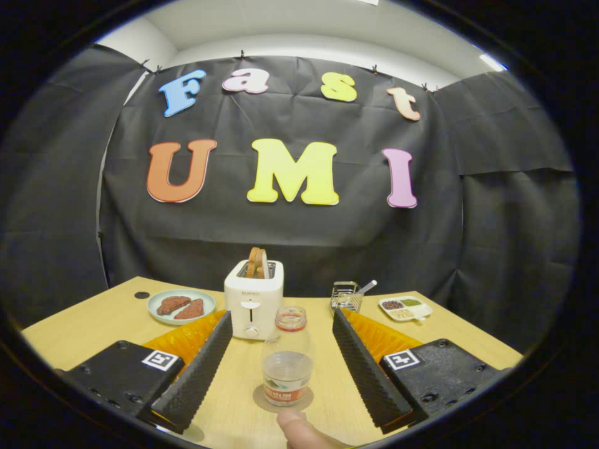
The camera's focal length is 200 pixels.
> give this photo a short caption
gripper reaching toward a clear bottle on a table
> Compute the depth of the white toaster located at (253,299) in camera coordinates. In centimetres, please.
36.3
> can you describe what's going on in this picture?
a gripper with two dark jaws reaches over a light wooden table toward a clear bottle, with a fingertip visible at the bottom edge. behind the bottle are a white toaster with bread in it, a plate of dark reddish food, a small wire basket and a divided white dish. black fabric covers the walls, with big colorful letters stuck on it.
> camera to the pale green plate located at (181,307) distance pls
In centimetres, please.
46.4
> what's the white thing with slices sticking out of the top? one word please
toaster
